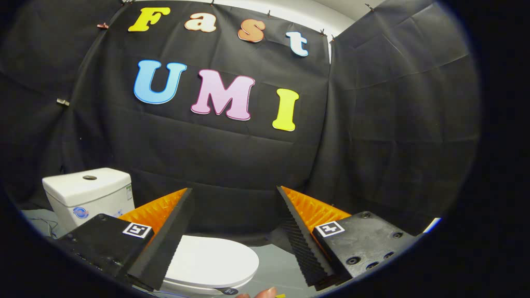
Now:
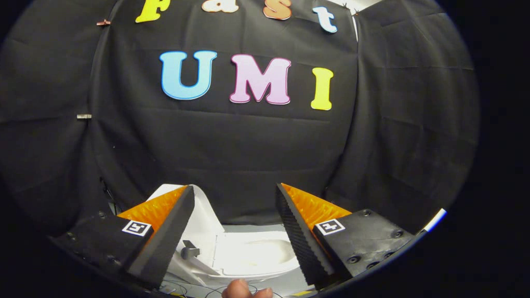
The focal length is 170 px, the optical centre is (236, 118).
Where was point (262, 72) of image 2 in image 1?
[225, 87]
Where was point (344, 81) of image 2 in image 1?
[311, 104]
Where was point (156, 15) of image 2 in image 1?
[146, 27]
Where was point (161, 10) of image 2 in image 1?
[151, 23]
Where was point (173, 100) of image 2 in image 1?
[140, 102]
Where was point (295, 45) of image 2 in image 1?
[263, 66]
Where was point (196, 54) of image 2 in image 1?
[169, 65]
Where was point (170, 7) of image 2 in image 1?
[158, 22]
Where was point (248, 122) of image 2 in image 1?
[206, 133]
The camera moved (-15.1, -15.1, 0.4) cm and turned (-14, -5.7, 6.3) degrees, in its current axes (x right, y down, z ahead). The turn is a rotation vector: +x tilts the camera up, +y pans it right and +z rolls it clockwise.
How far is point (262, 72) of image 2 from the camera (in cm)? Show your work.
Match in image 1: (225, 87)
Lens distortion: too large to triangulate
Estimated depth ≈ 93.3 cm
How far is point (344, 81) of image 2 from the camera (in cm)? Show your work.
Match in image 1: (311, 104)
Lens distortion: too large to triangulate
Estimated depth ≈ 99.5 cm
